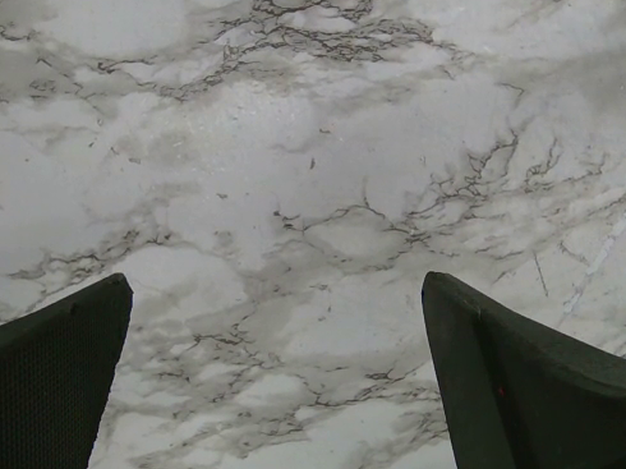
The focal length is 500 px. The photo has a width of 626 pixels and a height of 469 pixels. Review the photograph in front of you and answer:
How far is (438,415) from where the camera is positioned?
329mm

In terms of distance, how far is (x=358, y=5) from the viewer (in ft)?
0.896

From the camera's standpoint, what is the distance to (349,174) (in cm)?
29.3

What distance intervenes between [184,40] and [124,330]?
0.188 m

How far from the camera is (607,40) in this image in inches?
11.18

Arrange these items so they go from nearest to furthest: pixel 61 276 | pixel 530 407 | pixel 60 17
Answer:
pixel 530 407 < pixel 60 17 < pixel 61 276

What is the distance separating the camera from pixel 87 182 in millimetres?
285

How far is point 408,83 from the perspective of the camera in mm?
283

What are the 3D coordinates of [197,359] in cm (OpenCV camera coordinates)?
(-7.2, 7.8, 31.2)

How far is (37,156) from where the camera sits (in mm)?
281

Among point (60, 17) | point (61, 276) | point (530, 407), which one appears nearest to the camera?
point (530, 407)

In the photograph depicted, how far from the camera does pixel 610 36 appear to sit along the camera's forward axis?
28.4 cm

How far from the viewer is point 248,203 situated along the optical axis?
0.293 m

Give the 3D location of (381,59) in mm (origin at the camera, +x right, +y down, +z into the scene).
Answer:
(38, -98, 280)

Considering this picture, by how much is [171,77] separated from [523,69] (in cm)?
19.9

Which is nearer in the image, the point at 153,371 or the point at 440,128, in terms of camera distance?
the point at 440,128

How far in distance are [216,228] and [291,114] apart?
3.13 inches

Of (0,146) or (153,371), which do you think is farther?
(153,371)

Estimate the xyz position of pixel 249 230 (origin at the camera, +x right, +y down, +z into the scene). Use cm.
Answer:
(-3.8, -0.2, 29.6)

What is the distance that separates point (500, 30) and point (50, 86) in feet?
0.835

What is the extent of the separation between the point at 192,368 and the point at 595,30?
0.311 metres

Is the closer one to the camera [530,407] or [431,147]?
[530,407]

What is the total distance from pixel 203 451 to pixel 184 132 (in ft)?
0.670
